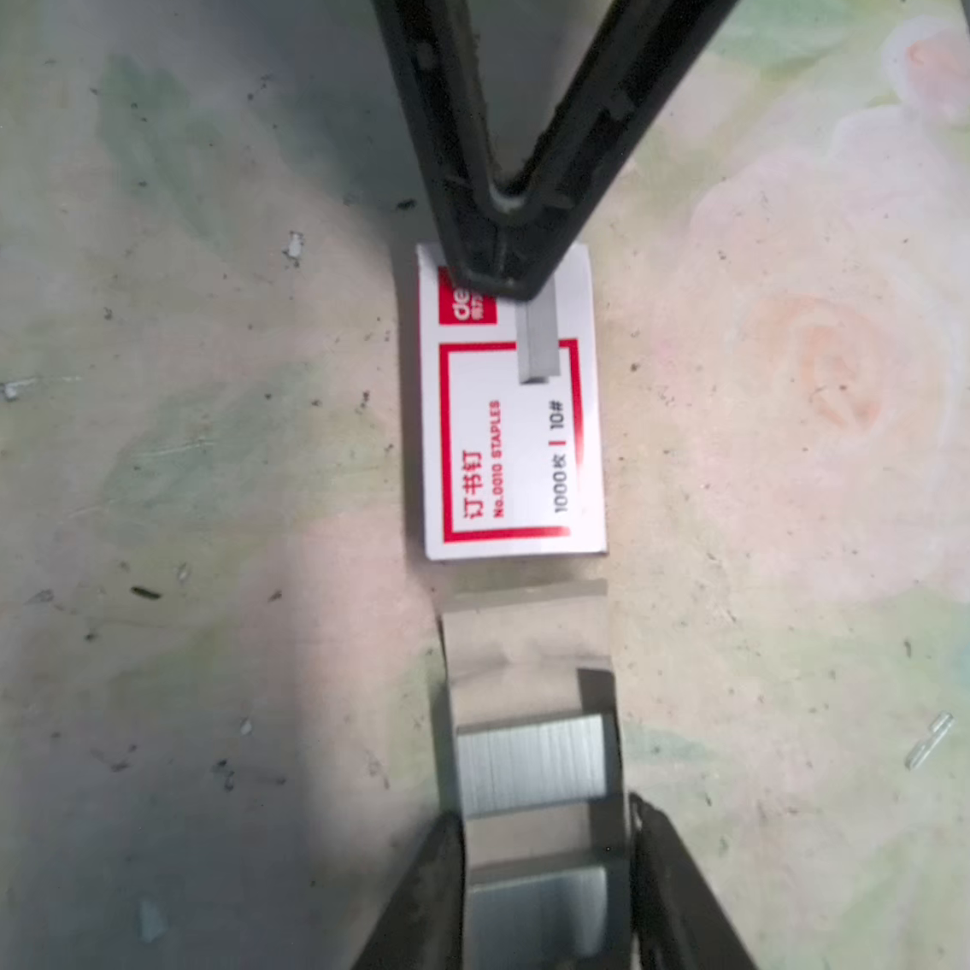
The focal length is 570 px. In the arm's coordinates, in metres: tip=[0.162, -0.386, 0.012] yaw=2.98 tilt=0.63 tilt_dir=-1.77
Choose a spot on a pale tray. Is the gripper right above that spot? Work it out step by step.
Pale tray: pixel (524, 637)
Going straight down, the gripper lands at: (541, 838)
Gap right in the picture ≈ -0.003 m
Gap up in the picture ≈ 0.030 m
Picture right, in the arm's axes = (cos(yaw), sin(yaw)) = (cos(2.98), sin(2.98)) = (-0.987, 0.161)
Picture up, in the arm's axes = (-sin(yaw), cos(yaw)) = (-0.161, -0.987)
Move = gap right × picture right + gap up × picture up = -0.003 × (-0.987, 0.161) + 0.030 × (-0.161, -0.987) = (-0.002, -0.030) m
New position = tip + move = (0.162, -0.386) + (-0.002, -0.030) = (0.160, -0.416) m
Length of the move = √((-0.002)² + (-0.030)²) = 0.030 m
Lined up (within 0.02 m)? 0.030 ≥ 0.02, so no
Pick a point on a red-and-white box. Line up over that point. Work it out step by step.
Red-and-white box: pixel (511, 460)
Going straight down, the gripper lands at: (541, 838)
Gap right in the picture ≈ -0.005 m
Gap up in the picture ≈ 0.057 m
Picture right, in the arm's axes = (cos(yaw), sin(yaw)) = (cos(2.98), sin(2.98)) = (-0.987, 0.161)
Picture up, in the arm's axes = (-sin(yaw), cos(yaw)) = (-0.161, -0.987)
Move = gap right × picture right + gap up × picture up = -0.005 × (-0.987, 0.161) + 0.057 × (-0.161, -0.987) = (-0.004, -0.057) m
New position = tip + move = (0.162, -0.386) + (-0.004, -0.057) = (0.158, -0.443) m
Length of the move = √((-0.004)² + (-0.057)²) = 0.057 m
Lined up before the move (within 0.02 m)? 0.057 ≥ 0.02, so no
